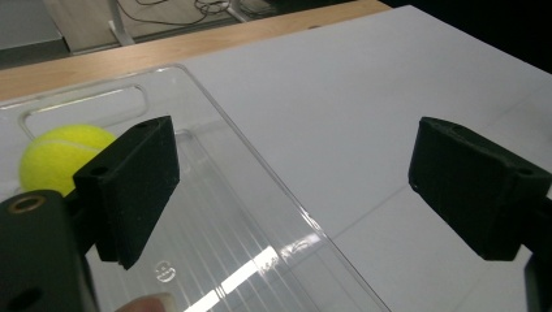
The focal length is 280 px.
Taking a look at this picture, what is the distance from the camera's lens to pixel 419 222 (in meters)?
0.25

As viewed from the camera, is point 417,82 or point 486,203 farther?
point 417,82

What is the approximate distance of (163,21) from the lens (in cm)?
186.0

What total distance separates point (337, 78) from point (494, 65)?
31.2 centimetres

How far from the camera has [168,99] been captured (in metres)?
0.28

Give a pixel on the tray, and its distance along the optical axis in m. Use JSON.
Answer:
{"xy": [248, 215], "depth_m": 0.232}

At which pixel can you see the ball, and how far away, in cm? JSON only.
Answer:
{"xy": [60, 156], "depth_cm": 17.3}

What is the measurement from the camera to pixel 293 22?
539 millimetres

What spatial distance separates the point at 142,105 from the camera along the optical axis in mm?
294

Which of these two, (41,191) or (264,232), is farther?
(264,232)

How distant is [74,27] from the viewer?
5.422 feet

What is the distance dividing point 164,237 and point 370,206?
175 mm

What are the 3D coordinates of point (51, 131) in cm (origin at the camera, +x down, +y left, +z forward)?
(-1.6, 14.8, 18.4)

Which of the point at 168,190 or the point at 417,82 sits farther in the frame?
the point at 417,82

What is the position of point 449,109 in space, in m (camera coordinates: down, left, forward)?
(-0.062, -0.233, 0.377)

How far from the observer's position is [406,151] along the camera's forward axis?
31.0cm

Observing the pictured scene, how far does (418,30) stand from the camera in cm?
54.4

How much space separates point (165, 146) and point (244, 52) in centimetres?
34.6

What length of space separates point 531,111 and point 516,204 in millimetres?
468
